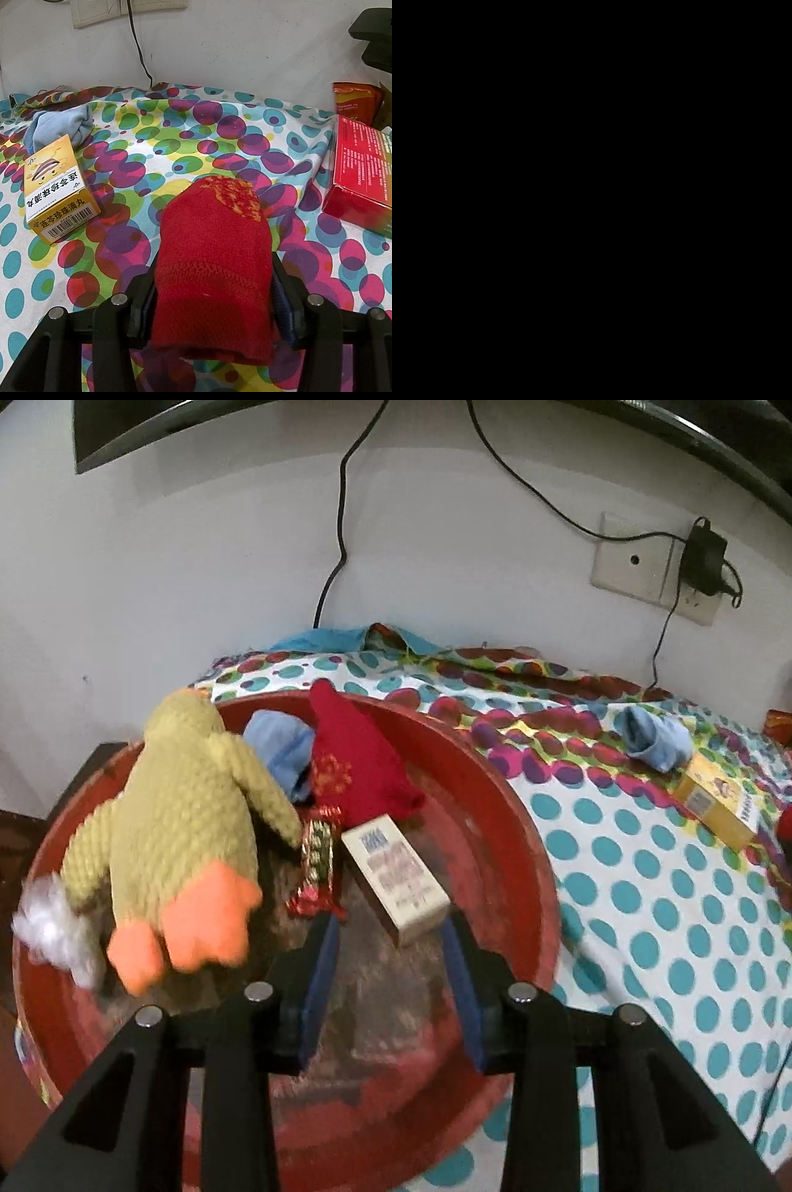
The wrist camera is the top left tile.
> how wide is the red sock @ <217, 245>, more than 3 inches?
Options: No | Yes
No
> How do the yellow box @ <59, 196> and the red sock @ <217, 245> compare, which is closer to the camera?
Options: the red sock | the yellow box
the red sock
